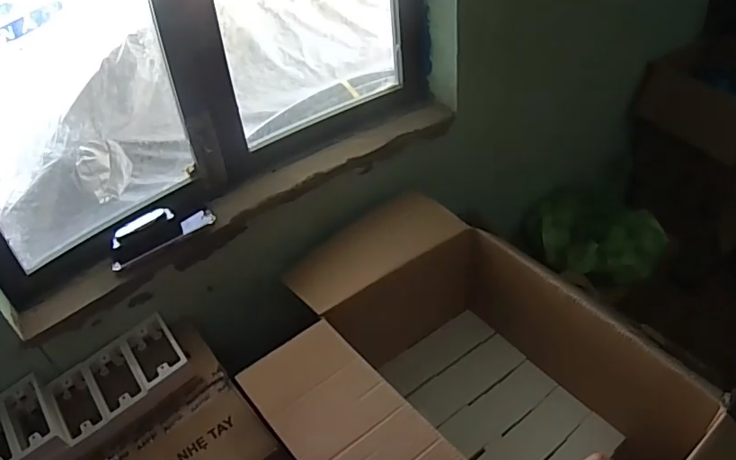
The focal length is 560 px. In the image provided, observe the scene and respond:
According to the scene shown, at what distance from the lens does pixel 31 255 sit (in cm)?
71.6

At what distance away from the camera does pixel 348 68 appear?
2.987 m

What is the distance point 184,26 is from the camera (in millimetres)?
701

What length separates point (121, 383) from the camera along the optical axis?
0.713 m

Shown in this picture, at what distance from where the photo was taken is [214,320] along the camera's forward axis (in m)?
0.827

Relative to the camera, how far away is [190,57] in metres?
0.733

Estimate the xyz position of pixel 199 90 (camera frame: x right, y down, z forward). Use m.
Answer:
(-0.247, -0.207, 0.768)

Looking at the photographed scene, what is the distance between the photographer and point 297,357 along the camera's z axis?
70.9cm

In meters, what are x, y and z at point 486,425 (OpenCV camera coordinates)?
(0.182, 0.299, 0.799)

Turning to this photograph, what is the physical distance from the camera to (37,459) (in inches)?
24.11

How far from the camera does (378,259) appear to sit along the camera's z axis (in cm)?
84.9
